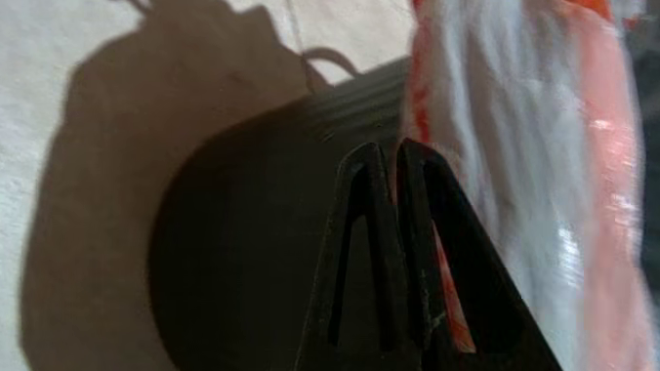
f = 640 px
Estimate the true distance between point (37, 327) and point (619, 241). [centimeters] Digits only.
29.4
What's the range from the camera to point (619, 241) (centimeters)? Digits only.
13.7
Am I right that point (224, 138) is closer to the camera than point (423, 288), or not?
No.
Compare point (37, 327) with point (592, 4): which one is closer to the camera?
point (592, 4)
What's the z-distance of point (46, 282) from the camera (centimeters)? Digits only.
33.3
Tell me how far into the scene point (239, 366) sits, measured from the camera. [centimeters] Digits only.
31.7
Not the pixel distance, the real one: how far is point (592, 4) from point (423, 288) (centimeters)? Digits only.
10.6
